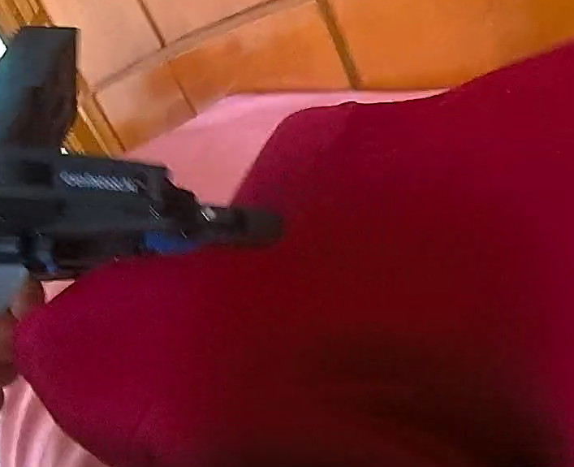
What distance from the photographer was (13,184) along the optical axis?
0.440 feet

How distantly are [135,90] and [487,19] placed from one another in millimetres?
743

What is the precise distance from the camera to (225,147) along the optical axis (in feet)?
1.956

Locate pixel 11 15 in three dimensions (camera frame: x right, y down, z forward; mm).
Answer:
(-1158, -994, 1778)

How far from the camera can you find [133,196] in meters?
0.156

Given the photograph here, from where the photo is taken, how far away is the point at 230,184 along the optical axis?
477mm

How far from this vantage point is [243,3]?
66.8 centimetres

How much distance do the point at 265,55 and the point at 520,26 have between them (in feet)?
1.215

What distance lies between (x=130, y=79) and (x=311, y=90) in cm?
47.7

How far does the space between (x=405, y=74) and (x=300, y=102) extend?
0.466 feet

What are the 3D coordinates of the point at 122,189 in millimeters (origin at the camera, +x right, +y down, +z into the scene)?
(-51, -15, 152)

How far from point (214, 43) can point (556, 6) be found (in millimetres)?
510

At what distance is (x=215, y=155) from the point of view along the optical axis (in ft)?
1.911

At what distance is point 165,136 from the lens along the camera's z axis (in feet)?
2.535

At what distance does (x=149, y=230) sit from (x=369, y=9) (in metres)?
0.490

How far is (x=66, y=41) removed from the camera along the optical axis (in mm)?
201

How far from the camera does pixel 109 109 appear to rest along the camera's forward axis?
3.709ft

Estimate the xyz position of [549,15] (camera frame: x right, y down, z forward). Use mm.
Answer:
(250, -233, 420)
